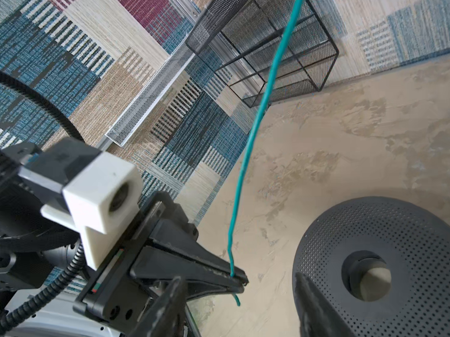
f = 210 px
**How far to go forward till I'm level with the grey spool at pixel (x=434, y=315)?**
~0.050 m

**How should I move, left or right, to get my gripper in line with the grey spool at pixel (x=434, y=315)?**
right

